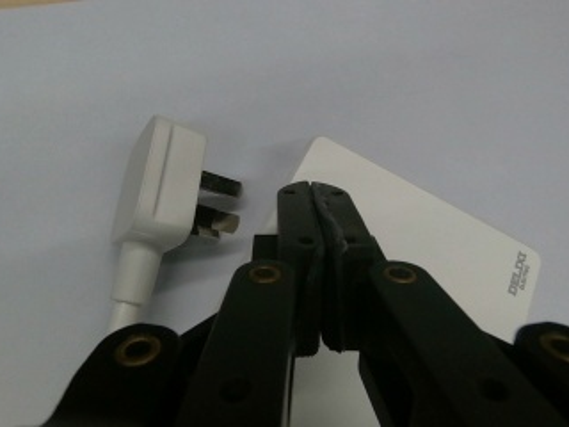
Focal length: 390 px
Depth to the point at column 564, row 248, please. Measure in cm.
roughly 15 cm

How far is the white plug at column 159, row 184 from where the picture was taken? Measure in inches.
roughly 4 in

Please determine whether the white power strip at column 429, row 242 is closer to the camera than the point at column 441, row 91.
yes

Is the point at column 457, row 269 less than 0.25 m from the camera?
yes

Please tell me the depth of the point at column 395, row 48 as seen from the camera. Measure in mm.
roughly 173 mm

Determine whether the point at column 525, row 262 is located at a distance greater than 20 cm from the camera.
no

